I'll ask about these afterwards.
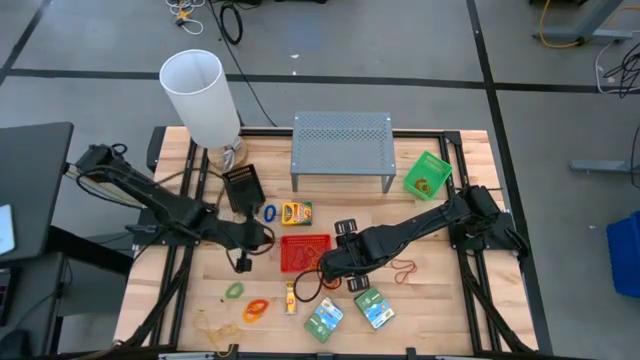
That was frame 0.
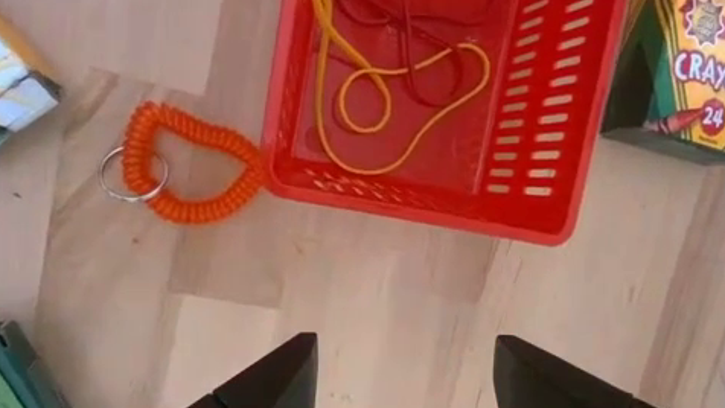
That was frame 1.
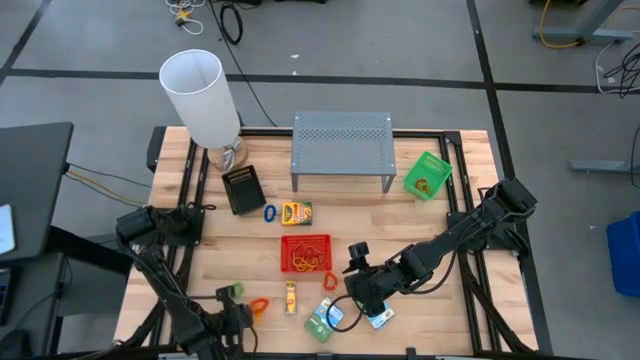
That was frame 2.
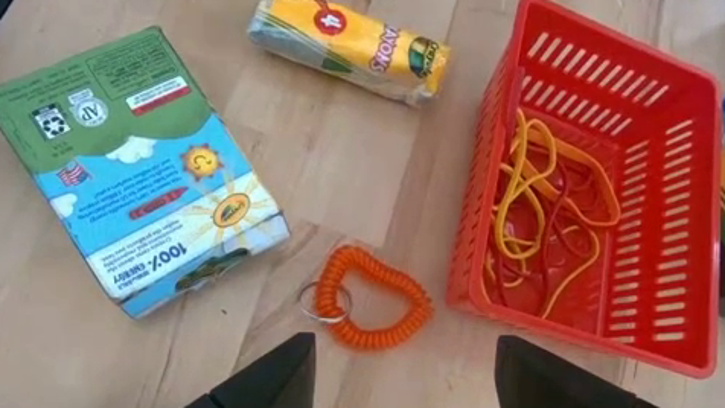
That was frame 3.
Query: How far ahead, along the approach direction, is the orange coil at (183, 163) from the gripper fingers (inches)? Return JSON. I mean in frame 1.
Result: {"result_in": 4.0}
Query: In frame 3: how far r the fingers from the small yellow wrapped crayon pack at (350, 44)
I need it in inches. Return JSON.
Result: {"result_in": 6.9}
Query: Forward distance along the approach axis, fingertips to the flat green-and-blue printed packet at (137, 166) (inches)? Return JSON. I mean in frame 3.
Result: {"result_in": 3.9}
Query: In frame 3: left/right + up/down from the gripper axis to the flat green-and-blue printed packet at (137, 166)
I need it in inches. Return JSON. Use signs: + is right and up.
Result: {"right_in": -3.9, "up_in": 1.0}
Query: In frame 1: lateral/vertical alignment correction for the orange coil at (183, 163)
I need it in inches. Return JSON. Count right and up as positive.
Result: {"right_in": -3.3, "up_in": 1.0}
